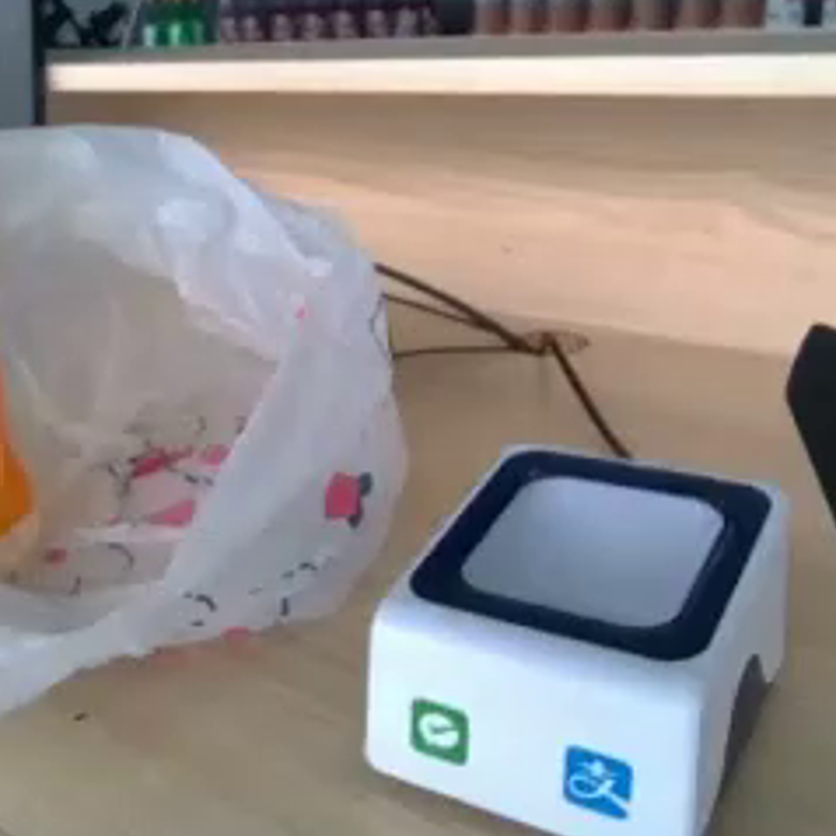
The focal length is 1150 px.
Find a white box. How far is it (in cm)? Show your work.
Pixel: (575, 631)
Endpoints: (410, 571), (760, 694)
Apparent size = sqrt((760 - 410)**2 + (694 - 571)**2) = 371 px
Real size ~ 10.7 cm
Distance from the camera = focal length * real size / apparent size = 1150 * 10.7 / 371 = 33.2 cm
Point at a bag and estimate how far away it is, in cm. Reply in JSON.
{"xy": [187, 309], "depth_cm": 56.2}
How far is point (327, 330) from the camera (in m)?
0.446
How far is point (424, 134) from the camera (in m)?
0.738
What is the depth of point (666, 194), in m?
0.645
